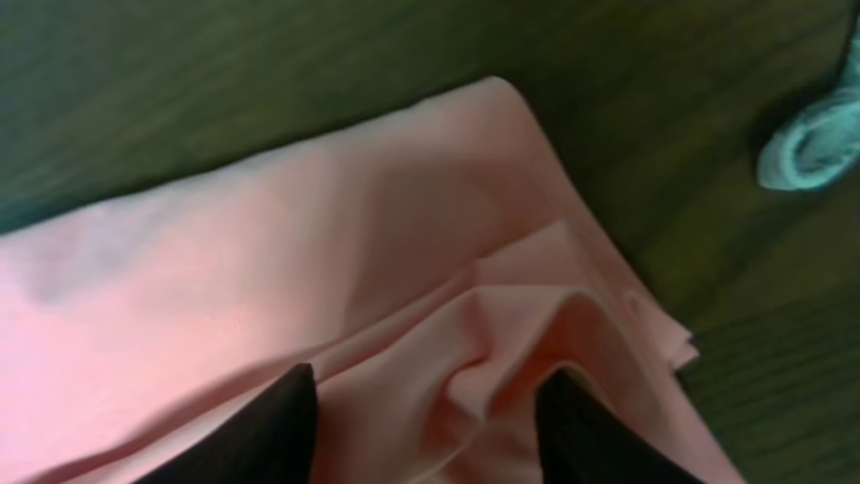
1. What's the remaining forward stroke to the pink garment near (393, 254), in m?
0.036 metres
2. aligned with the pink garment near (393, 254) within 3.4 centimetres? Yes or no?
yes
